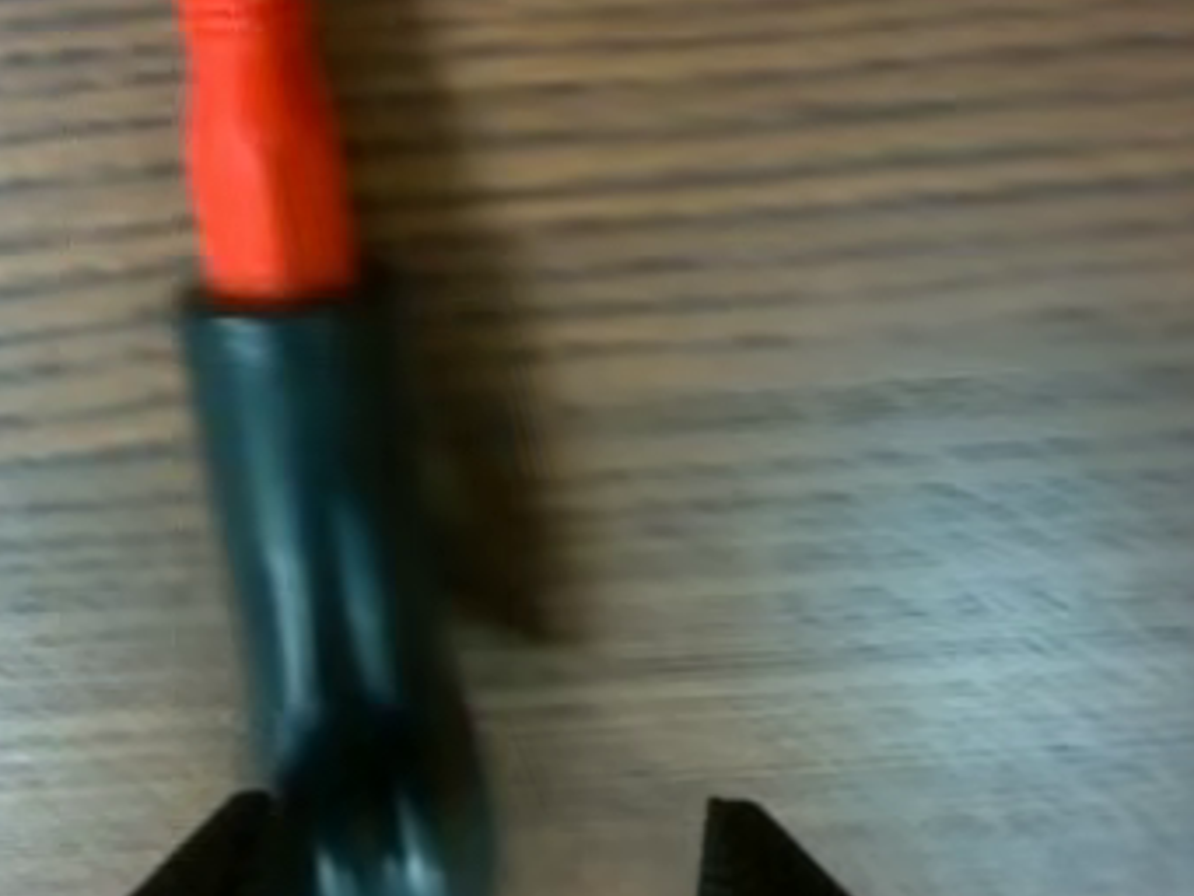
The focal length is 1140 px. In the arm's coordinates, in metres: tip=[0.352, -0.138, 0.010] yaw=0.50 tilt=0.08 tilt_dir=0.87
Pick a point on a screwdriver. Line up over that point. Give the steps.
Screwdriver: at (362, 736)
Going straight down, the gripper lands at: (488, 774)
Offset right in the image ≈ -0.012 m
Offset up in the image ≈ 0.008 m
Image right, in the arm's axes = (cos(yaw), sin(yaw)) = (cos(0.50), sin(0.50)) = (0.878, 0.479)
Image up, in the arm's axes = (-sin(yaw), cos(yaw)) = (-0.479, 0.878)
Move = offset right * image right + offset up * image up = -0.012 * (0.878, 0.479) + 0.008 * (-0.479, 0.878) = (-0.014, 0.001) m
Goal = tip + move = (0.352, -0.138) + (-0.014, 0.001) = (0.338, -0.137) m
Distance to move = sqrt((-0.014)^2 + 0.001^2) = 0.014 m
Lined up already (within 0.02 m)? 0.014 < 0.02, so yes
